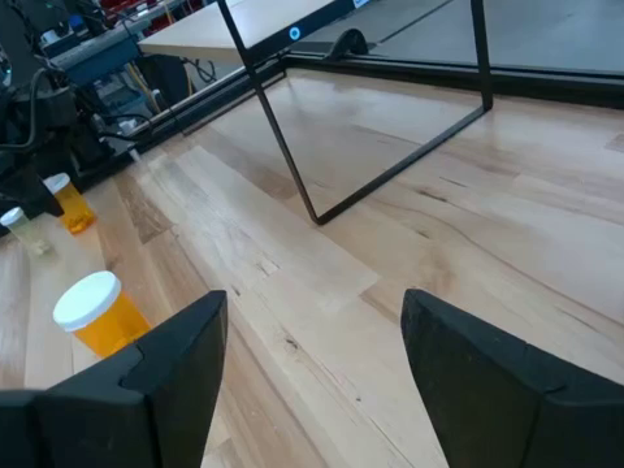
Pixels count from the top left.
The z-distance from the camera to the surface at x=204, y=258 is 37 cm.
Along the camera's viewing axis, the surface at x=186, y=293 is 34 cm out.
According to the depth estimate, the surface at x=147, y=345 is 7 cm from the camera.
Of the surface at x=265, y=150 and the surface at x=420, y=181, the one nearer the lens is the surface at x=420, y=181.
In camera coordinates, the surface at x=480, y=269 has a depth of 26 cm.
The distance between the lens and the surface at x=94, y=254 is 46 cm.
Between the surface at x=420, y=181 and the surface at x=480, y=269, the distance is 11 cm.
